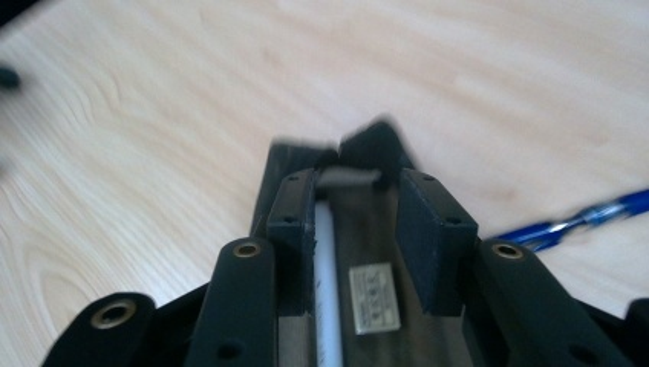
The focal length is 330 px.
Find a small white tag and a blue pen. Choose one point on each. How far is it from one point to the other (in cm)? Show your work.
Small white tag: at (375, 305), depth ≈ 18.0 cm
Blue pen: at (539, 236), depth ≈ 17.5 cm
Offset across the image ≈ 9.4 cm
Depth offset = 18.0 - 17.5 = 0.5 cm
Total distance = √(offset across the image² + depth offset²) = √(9.4² + 0.5²) = 9.4 cm
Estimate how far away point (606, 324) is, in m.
0.06
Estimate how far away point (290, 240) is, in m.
0.08
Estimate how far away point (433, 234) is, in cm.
7.7
